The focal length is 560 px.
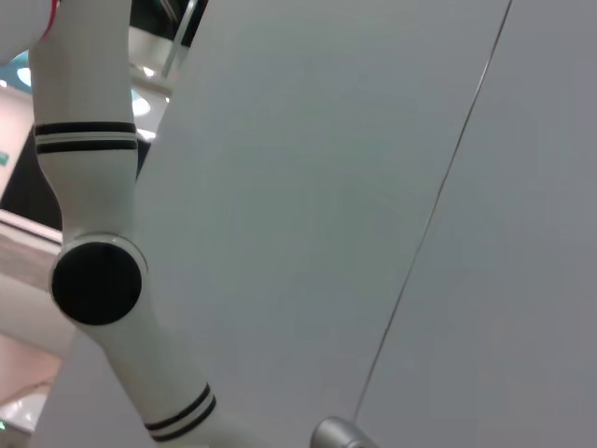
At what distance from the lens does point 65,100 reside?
1.182ft

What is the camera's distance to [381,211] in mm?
746

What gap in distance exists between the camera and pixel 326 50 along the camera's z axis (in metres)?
0.770

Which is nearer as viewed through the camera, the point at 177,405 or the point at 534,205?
the point at 177,405

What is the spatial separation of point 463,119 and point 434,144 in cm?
5.0

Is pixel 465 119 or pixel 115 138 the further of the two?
pixel 465 119

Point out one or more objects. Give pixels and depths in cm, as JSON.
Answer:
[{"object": "white post", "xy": [92, 272], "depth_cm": 37.8}]

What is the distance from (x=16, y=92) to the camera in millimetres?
5633

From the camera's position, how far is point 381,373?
2.398 ft

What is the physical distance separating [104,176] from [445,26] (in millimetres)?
559

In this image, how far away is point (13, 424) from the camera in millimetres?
1940

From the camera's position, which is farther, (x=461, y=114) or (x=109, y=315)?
(x=461, y=114)

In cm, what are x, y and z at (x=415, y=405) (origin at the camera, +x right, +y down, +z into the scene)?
(14.1, 23.0, 72.7)

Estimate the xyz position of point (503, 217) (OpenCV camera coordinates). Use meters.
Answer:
(0.257, -0.010, 0.735)

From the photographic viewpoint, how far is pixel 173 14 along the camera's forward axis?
4603 mm

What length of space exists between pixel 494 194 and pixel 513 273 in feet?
0.340

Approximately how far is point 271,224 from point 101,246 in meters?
0.383

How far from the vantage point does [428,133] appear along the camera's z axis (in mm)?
754
